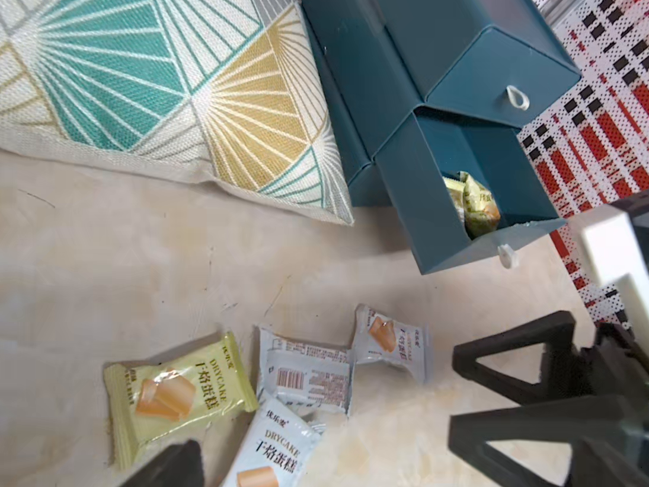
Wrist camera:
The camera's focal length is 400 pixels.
How far ahead along the tool axis is the flat yellow packet near (177, 397) from the TCP in m? Digits only.
0.114
Should the hand be moved left or right to match up with the flat yellow packet near (177, 397)?
left
